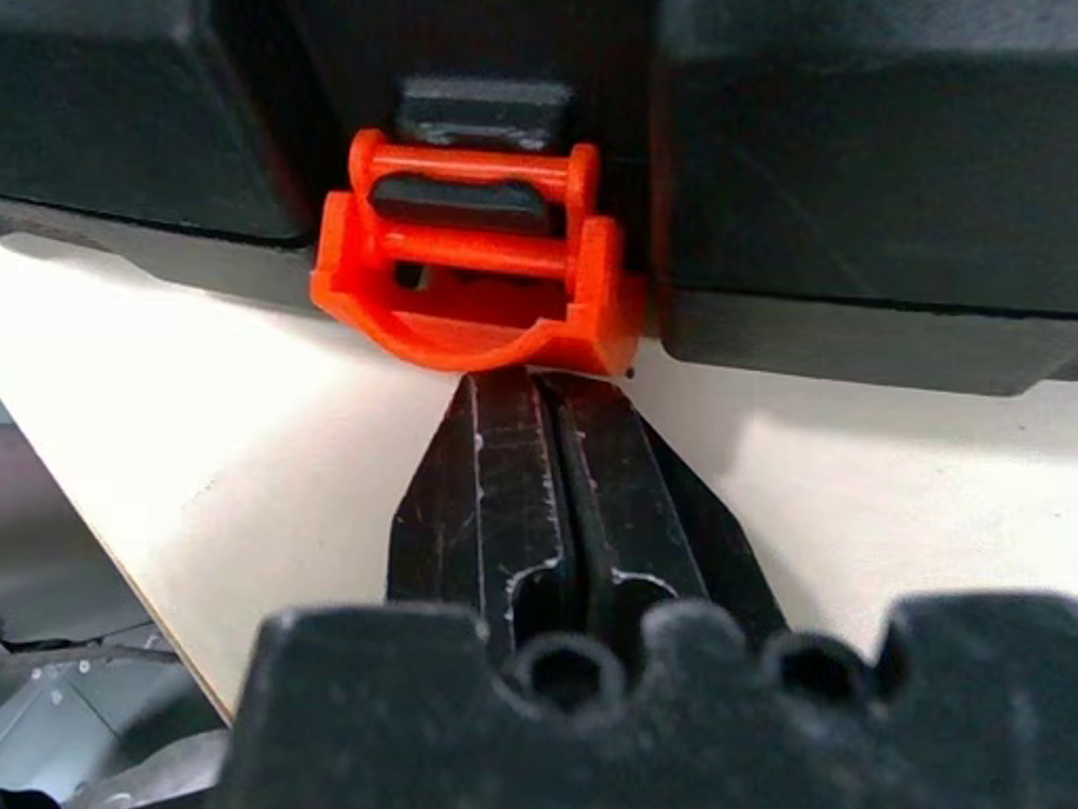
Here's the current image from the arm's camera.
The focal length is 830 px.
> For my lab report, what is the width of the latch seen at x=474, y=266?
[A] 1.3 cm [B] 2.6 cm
[B] 2.6 cm
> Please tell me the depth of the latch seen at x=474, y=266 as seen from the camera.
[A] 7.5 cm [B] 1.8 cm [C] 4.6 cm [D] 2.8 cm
[A] 7.5 cm
